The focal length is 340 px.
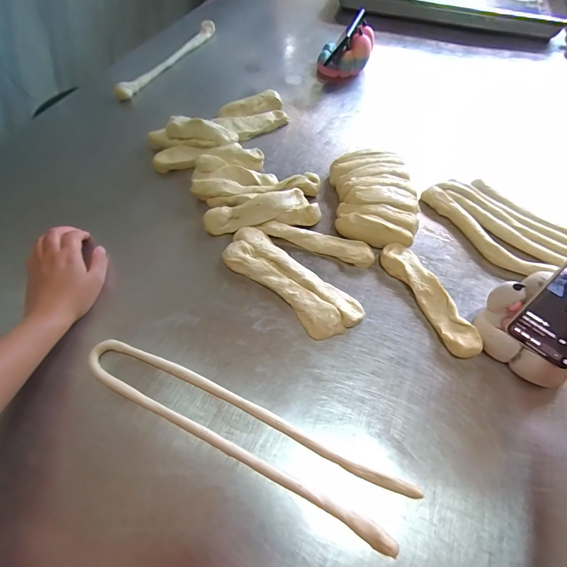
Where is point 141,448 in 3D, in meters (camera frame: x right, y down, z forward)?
(-0.148, 0.172, 0.352)

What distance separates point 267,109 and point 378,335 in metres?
0.475

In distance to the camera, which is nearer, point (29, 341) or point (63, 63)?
point (29, 341)

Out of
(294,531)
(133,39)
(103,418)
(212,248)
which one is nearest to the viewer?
(294,531)

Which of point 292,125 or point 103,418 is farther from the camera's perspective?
point 292,125

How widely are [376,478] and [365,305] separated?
7.72 inches

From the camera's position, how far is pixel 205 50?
0.753 m

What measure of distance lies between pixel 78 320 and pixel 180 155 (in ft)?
0.984

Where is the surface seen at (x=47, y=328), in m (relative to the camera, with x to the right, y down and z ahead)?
(-0.266, 0.050, 0.379)

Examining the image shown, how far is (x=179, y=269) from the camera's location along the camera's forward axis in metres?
0.453

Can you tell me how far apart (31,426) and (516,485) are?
50.7 cm

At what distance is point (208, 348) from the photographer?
409mm

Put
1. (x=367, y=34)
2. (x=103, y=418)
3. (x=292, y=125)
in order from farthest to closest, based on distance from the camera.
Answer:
(x=367, y=34) → (x=292, y=125) → (x=103, y=418)

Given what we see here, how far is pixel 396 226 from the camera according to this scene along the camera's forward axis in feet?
1.518

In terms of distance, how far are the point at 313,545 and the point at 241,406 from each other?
142mm

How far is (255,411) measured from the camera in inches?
14.37

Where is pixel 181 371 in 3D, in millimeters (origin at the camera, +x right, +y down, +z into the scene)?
(-114, 99, 378)

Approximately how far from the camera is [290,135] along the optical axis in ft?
2.002

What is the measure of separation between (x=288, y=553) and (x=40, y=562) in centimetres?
22.9

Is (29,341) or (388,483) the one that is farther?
(29,341)

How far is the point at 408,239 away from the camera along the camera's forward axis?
46.9cm

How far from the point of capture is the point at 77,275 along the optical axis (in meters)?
0.403

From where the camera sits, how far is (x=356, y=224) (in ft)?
1.551
